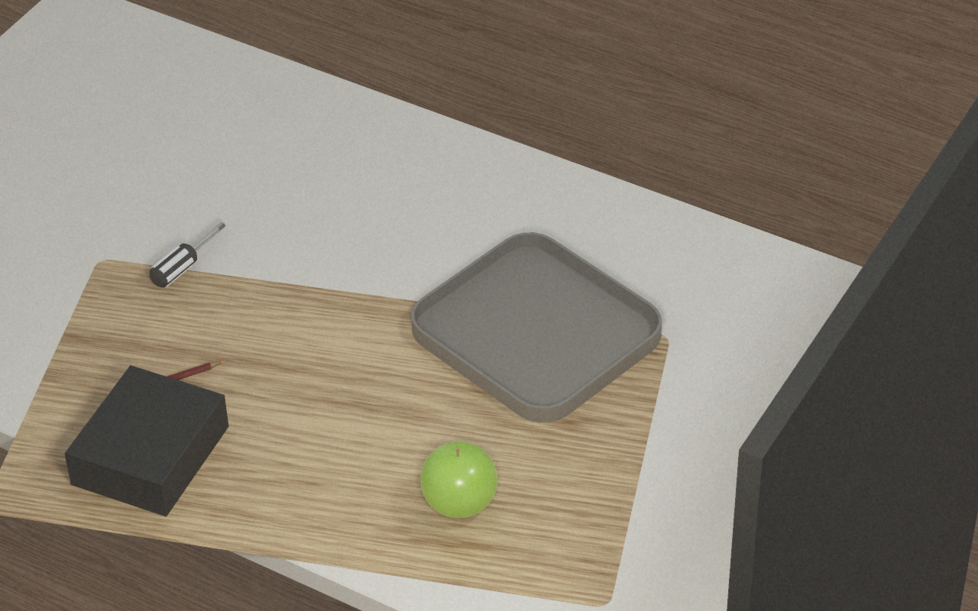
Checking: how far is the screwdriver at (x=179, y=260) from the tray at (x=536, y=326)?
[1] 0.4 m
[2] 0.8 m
[1]
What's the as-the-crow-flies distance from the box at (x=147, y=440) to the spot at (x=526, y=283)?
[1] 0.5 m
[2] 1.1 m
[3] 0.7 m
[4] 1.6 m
[1]
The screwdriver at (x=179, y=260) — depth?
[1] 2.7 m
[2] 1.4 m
[1]
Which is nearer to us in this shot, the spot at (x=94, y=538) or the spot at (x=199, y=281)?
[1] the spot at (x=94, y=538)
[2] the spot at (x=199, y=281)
[2]
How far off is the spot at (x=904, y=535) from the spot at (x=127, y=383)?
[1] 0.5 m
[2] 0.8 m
[2]
